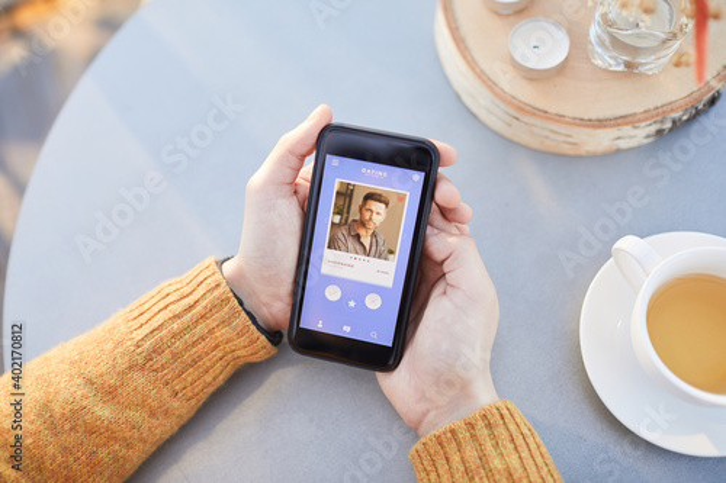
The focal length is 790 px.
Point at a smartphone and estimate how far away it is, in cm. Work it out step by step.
Location: (360, 245)
Edges: (343, 361), (381, 132)
Size in the image = sqrt((381 - 343)^2 + (361 - 132)^2) = 232 px
Real size ≈ 14.1 cm
Depth = focal length * real size / size in the image = 790 * 14.1 / 232 = 48.0 cm
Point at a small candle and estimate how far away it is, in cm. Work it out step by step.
Location: (539, 47)
Edges: (519, 71), (558, 23)
Size in the image = sqrt((558 - 519)^2 + (71 - 23)^2) = 62 px
Real size ≈ 3.9 cm
Depth = focal length * real size / size in the image = 790 * 3.9 / 62 = 49.7 cm
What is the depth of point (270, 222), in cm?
48.7
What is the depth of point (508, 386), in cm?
50.2
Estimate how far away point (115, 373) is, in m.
0.48
